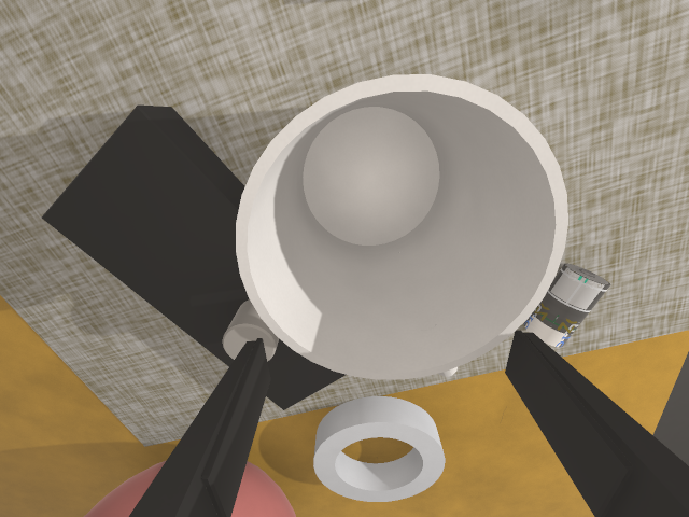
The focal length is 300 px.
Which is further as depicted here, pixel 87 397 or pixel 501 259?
pixel 87 397

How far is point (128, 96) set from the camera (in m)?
0.160

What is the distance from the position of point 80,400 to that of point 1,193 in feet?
0.607

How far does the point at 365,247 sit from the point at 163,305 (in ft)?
0.421

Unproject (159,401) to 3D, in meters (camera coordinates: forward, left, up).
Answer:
(0.261, 0.161, -0.125)

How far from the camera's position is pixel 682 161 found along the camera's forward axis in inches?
6.71

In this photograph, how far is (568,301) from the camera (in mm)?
185

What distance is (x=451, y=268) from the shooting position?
128 mm

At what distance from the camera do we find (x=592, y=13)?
14.2 cm

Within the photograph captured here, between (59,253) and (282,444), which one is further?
(282,444)

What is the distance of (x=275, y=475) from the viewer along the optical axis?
12.15 inches

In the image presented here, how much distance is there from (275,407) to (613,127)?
0.307 m

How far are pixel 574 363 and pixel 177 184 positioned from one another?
30.7cm

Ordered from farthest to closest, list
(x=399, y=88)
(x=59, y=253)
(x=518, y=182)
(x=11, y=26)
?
(x=59, y=253) > (x=11, y=26) > (x=518, y=182) > (x=399, y=88)

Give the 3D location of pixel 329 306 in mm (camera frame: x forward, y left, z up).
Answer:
(120, 6, -19)

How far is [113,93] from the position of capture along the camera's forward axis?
159 mm

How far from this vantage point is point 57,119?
0.165 m
